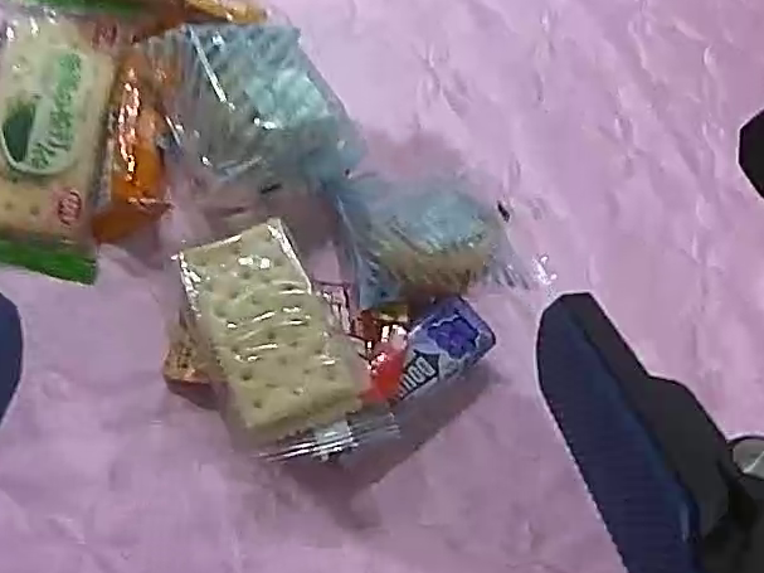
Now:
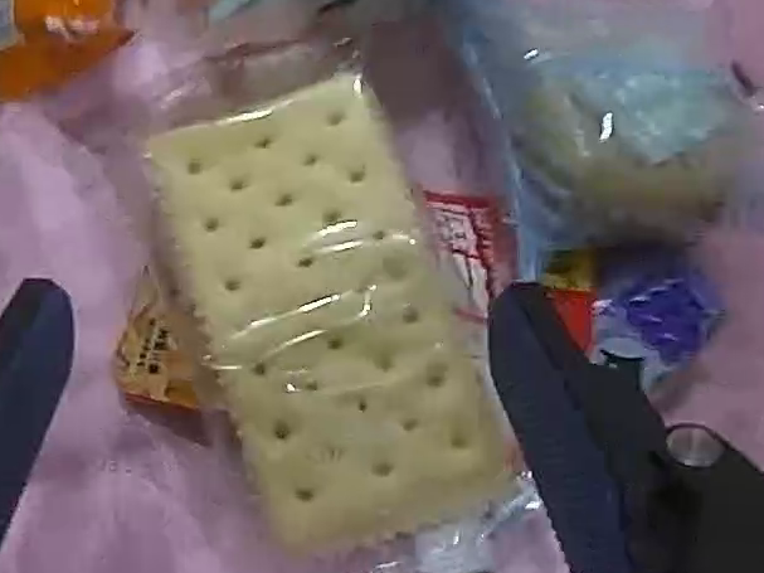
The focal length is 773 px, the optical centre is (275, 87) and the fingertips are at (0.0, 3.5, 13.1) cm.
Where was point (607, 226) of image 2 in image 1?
[409, 288]
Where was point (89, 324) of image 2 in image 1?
[151, 349]
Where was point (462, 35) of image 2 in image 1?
[337, 199]
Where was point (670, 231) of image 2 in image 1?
[444, 289]
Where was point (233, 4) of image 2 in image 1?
[218, 189]
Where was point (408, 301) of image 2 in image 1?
[304, 318]
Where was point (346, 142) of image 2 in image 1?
[273, 252]
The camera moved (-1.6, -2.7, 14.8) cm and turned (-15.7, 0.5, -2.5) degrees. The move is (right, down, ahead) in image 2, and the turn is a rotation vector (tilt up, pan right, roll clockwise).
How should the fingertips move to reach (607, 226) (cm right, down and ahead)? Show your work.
Match in image 1: (409, 288)
Lens distortion: too large to triangulate
Depth by eye ≈ 12.8 cm
Right of the camera ≈ 5.9 cm
Down from the camera ≈ 2.5 cm
From the fingertips = (right, down, depth) - fingertips = (5.9, 2.5, 12.8) - (0.0, 3.5, 13.1) = (5.9, -1.0, -0.3) cm
Between the fingers? no
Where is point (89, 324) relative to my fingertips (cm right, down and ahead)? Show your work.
Match in image 1: (151, 349)
Lens distortion: significant, but it mostly cancels in the depth
With the camera's turn undone = (151, 349) rotated by (15.7, -0.5, 2.5) degrees = (144, 123)
Parallax in y = 123 - 324 = -201 px
Pixels from centre = 123 - 87 = 36 px
Depth = (focal length * move down - pixels from centre * move ahead) / parallax = (773 * (-2.7) - 36 * 14.8) / (-201) = (-2087.1 - 532.8) / (-201) = -2619.9 / (-201) = 13.0 cm
Right of the camera ≈ -3.3 cm
Down from the camera ≈ 4.2 cm
From the fingertips = (right, down, depth) - fingertips = (-3.3, 4.2, 13.0) - (0.0, 3.5, 13.1) = (-3.3, 0.7, -0.1) cm
Between the fingers? maybe
